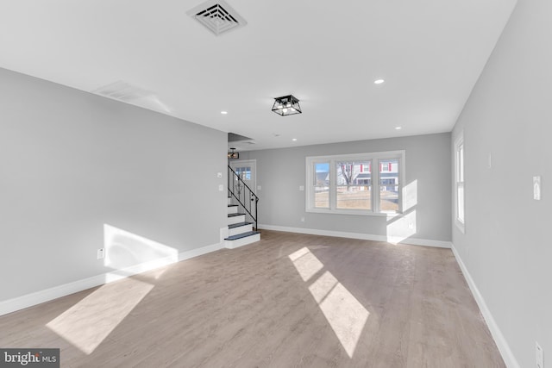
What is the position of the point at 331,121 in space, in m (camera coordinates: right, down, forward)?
(1.03, -1.17, 4.73)

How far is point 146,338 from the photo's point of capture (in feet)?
7.48

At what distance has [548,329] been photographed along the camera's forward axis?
131 cm

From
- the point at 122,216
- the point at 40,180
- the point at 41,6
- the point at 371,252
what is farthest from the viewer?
the point at 371,252

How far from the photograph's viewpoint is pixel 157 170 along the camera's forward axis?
4.27 m

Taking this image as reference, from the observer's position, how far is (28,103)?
9.43ft

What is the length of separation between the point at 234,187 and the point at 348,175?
3.89 metres

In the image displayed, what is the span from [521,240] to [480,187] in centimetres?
134

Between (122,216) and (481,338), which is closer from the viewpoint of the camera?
(481,338)

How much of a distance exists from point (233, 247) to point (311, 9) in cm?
476

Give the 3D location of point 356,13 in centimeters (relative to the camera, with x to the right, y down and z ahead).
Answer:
(58, -122, 183)

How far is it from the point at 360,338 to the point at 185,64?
3.09 metres

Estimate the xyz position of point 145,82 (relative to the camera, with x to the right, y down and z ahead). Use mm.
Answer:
(-1547, -1205, 3023)

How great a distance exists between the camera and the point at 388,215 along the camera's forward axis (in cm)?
623

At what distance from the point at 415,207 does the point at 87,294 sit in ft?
20.6

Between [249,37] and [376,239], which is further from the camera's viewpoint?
[376,239]

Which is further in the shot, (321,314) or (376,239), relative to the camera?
(376,239)

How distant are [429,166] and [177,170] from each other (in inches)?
212

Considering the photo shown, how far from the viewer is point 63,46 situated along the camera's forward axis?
2.29 m

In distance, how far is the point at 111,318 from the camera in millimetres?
2615

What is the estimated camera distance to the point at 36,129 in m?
2.94

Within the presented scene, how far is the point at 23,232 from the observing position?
281cm

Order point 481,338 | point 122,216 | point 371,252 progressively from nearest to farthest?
point 481,338, point 122,216, point 371,252
